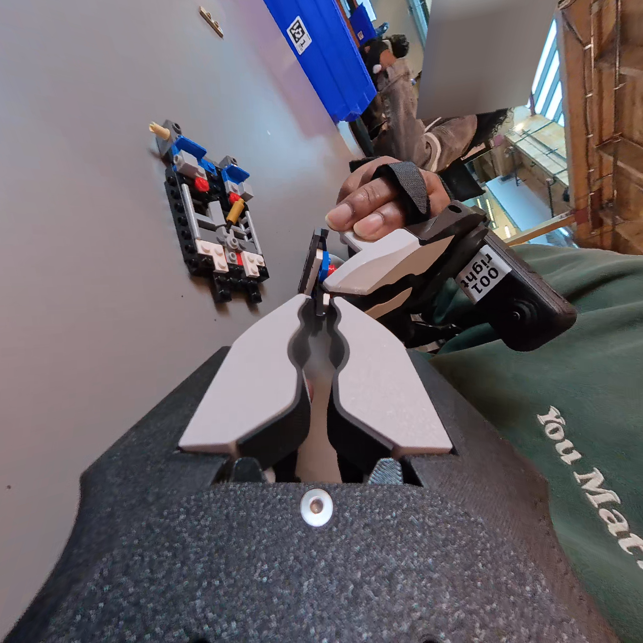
**Question:** Which lies at a shorter distance from the camera: the spot at x=356, y=267 or the spot at x=247, y=291?
**Answer:** the spot at x=356, y=267

**Question:** Which object lies further away from the lens, the spot at x=269, y=630 or the spot at x=43, y=456?
**Answer:** the spot at x=43, y=456

**Question:** Work out which of the spot at x=1, y=4 and the spot at x=618, y=211 is closer to the camera.
**Answer:** the spot at x=1, y=4

**Question:** From the camera, how far is the spot at x=291, y=17? Use centimeters. Roughly is fine. Spell it out.
**Answer:** forty-seven centimetres

